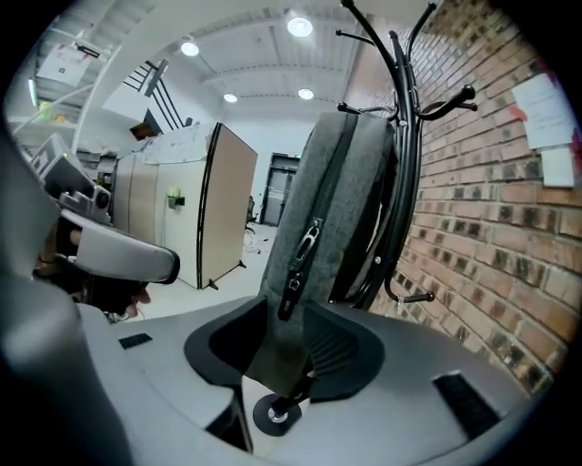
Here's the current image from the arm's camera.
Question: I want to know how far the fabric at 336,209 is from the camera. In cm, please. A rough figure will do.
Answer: 10 cm

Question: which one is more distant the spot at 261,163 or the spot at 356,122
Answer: The spot at 261,163

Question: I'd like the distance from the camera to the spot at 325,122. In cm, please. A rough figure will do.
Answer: 12 cm

